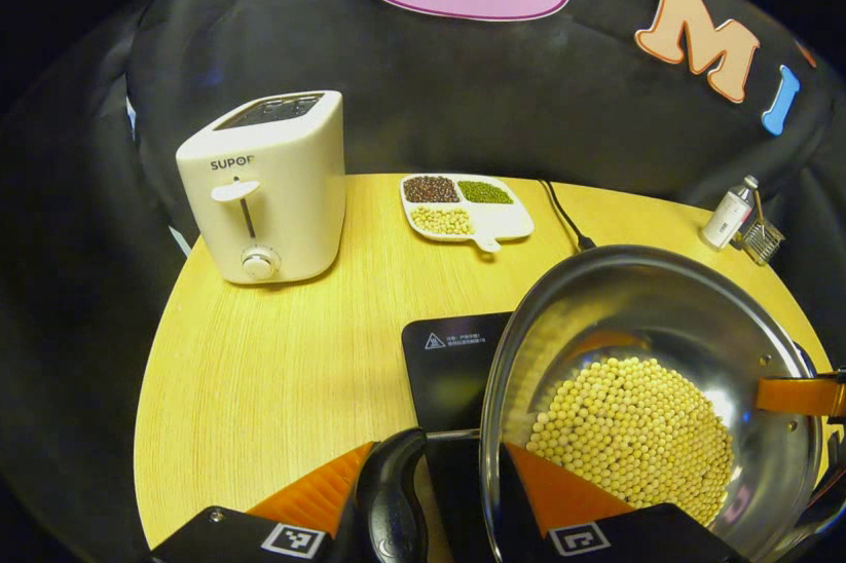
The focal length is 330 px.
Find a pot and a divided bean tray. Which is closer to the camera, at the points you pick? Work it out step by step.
Pot: at (602, 286), depth ≈ 17.2 cm
Divided bean tray: at (465, 208), depth ≈ 36.5 cm
Comparison: 17.2 < 36.5
Closer: pot
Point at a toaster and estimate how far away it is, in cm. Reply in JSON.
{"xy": [270, 189], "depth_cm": 19.0}
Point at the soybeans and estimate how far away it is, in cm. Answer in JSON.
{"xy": [636, 436], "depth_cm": 15.8}
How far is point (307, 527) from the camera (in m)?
0.067
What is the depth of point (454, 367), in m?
0.198
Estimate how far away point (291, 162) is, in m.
0.182
